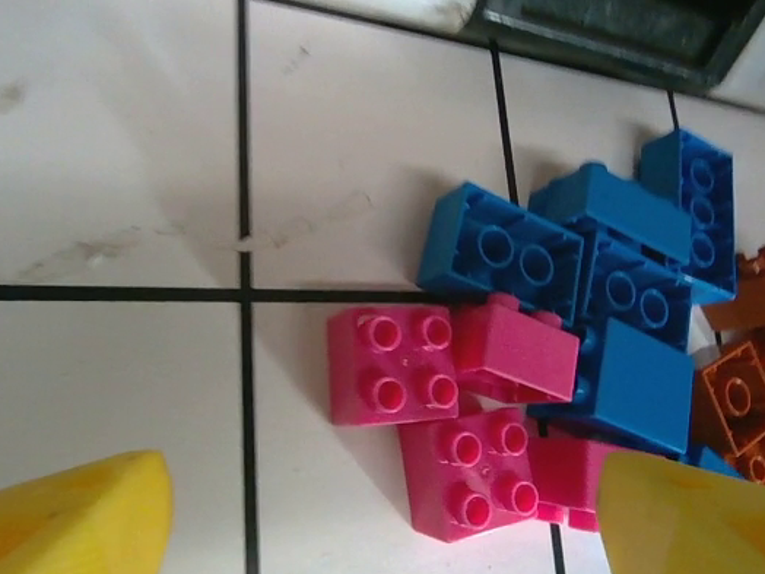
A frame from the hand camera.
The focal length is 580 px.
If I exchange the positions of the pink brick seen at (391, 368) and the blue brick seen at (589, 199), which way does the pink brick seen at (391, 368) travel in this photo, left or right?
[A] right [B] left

A

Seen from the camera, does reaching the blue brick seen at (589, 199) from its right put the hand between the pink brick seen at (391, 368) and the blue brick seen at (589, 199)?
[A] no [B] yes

A

